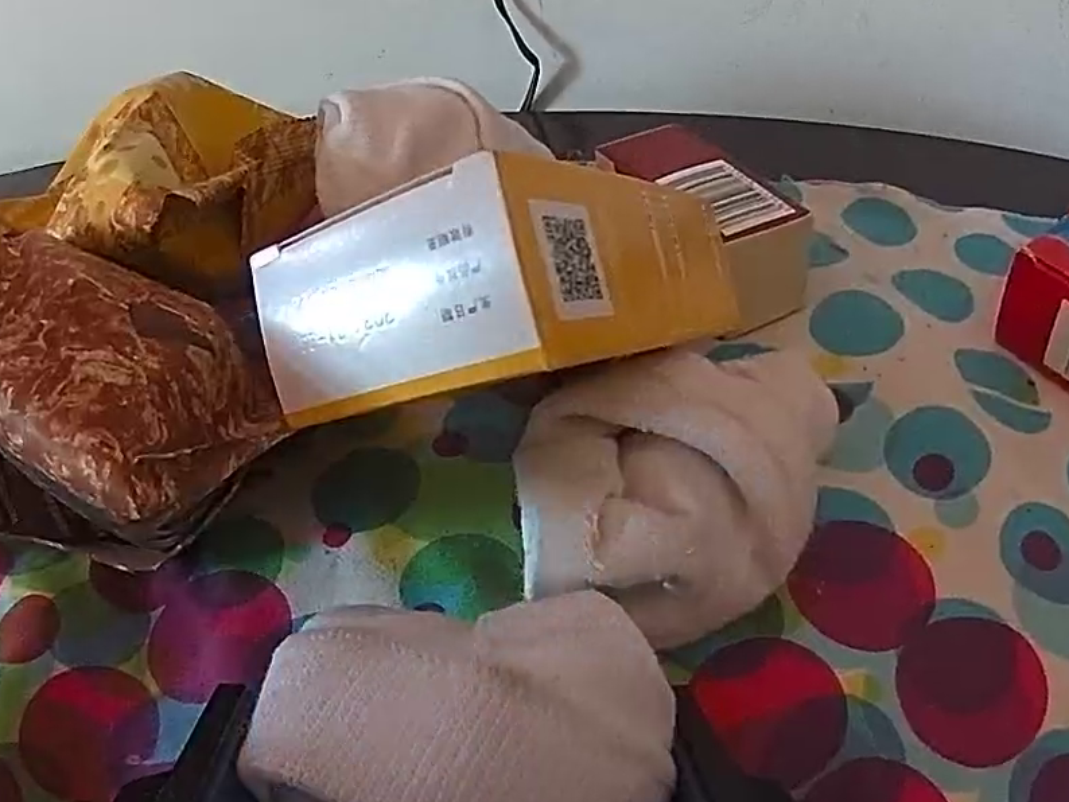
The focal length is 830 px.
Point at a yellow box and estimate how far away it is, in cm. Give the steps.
Location: (494, 269)
Endpoints: (464, 160), (512, 375)
Span in pixels = √((512 − 464)² + (375 − 160)²) = 220 px
Actual span ≈ 2.9 cm
Depth = focal length × actual span / span in pixels = 830 × 2.9 / 220 = 10.9 cm
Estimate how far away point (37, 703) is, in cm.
15.2
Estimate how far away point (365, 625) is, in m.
0.10
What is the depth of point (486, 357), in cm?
10.7
